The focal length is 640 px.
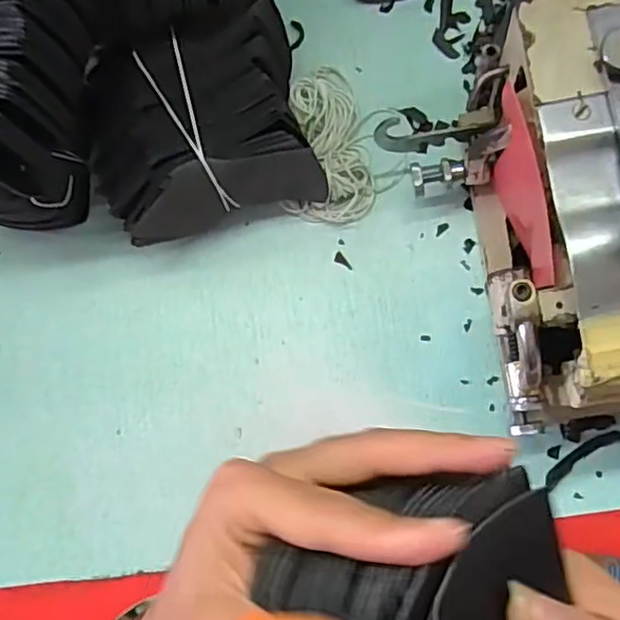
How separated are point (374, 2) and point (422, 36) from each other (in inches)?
1.94

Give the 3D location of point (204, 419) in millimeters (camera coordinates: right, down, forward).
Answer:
(-80, 83, 488)

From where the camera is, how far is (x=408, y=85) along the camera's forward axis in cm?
50.5

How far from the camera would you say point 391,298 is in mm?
476

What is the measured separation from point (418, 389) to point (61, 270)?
295 mm

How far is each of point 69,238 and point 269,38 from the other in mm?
220

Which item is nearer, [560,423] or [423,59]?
[560,423]

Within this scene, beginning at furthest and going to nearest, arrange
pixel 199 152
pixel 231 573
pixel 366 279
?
pixel 366 279, pixel 199 152, pixel 231 573

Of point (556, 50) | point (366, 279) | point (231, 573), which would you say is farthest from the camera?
point (366, 279)

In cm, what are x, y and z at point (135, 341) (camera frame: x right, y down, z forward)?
(-13.5, 2.5, 50.4)

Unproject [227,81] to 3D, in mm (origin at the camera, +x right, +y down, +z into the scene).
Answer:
(-55, -155, 442)

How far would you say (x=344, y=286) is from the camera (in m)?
0.483

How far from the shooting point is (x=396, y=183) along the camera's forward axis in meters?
0.491

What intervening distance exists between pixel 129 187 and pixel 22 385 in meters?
0.190

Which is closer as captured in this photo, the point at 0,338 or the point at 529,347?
the point at 529,347

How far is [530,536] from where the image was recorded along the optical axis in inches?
8.34

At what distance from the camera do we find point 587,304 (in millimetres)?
317

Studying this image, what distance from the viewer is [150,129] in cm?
44.4

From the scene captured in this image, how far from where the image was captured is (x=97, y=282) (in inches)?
20.12

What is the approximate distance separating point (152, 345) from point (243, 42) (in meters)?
0.231

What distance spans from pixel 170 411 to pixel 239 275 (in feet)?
0.385

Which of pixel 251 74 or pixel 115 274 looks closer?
pixel 251 74

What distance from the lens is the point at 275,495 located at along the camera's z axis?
0.204 meters
